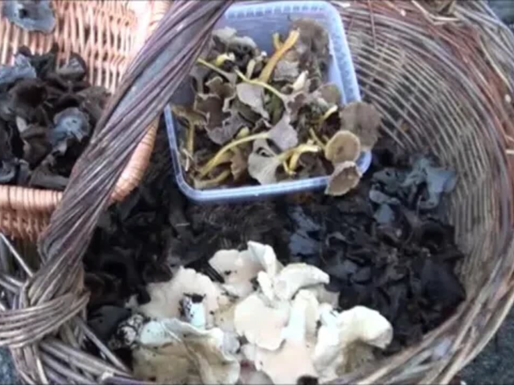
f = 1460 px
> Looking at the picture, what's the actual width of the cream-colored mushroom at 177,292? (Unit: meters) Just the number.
0.07
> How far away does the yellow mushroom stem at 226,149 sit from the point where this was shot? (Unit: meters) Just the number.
1.25
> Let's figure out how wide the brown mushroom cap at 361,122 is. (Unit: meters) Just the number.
0.04
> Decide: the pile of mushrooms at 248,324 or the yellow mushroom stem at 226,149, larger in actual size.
pile of mushrooms
